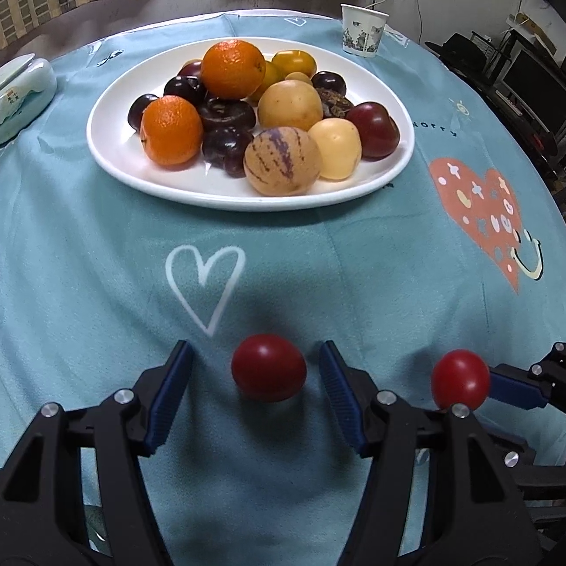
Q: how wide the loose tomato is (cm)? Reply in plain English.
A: Best guess: 3.2 centimeters.
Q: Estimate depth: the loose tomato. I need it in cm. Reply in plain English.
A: About 10.2 centimeters.
